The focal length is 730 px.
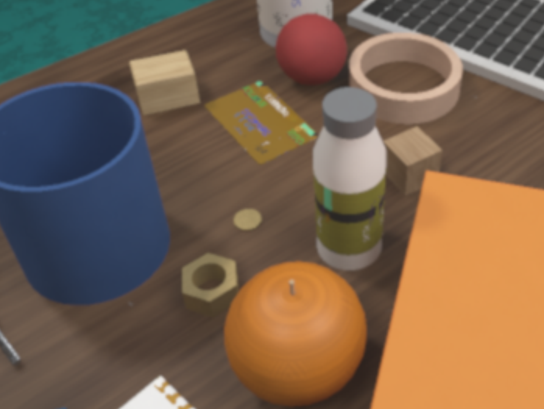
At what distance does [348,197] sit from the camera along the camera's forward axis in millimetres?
429

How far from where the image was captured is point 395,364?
36.4 cm

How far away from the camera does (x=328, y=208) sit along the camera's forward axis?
44.4 cm

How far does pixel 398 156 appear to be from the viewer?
50.5cm

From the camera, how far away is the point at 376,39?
2.007ft

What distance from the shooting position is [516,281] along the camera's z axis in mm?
390

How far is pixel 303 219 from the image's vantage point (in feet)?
1.682

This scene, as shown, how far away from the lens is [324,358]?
0.375m
